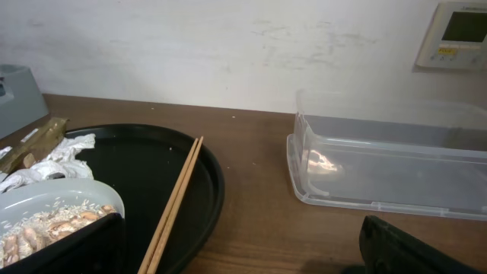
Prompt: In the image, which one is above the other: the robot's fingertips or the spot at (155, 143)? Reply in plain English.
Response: In the image, the spot at (155, 143) is above the robot's fingertips.

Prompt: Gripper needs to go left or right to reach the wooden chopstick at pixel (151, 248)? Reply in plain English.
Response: To grasp the wooden chopstick at pixel (151, 248), the jaws have to slide left.

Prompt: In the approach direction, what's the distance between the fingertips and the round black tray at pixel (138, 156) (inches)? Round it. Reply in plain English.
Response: Moving straight along its axis, the tool tip reaches the level of the round black tray at pixel (138, 156) after 12 inches.

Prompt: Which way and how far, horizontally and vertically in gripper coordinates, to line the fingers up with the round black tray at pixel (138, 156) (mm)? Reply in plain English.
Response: In gripper coordinates, pointing the fingers straight at the round black tray at pixel (138, 156) calls for a shift of 180 millimeters to the left and 136 millimeters down.

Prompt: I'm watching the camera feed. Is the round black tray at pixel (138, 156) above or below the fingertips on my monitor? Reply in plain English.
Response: In the 2D image, the round black tray at pixel (138, 156) is above the fingertips.

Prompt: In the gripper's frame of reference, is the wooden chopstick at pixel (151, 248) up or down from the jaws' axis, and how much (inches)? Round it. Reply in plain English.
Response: In the gripper's frame, the vertical correction needed to align with the wooden chopstick at pixel (151, 248) is 6 inches down.

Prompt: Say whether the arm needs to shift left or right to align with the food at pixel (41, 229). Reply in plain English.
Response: Relative to my fingers, the food at pixel (41, 229) is on my left.

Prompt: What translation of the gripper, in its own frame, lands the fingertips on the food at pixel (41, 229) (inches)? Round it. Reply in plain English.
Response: Measured from the fingertips in the end effector's frame, the food at pixel (41, 229) lies 9 inches to the left, 5 inches down and 5 inches forward.

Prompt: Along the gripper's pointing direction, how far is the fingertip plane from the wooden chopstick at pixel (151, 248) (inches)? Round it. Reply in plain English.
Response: Counting only the direction the gripper points, the wooden chopstick at pixel (151, 248) is ahead of the jaw tips by 5 inches.

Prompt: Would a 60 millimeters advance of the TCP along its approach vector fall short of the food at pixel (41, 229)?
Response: Yes.

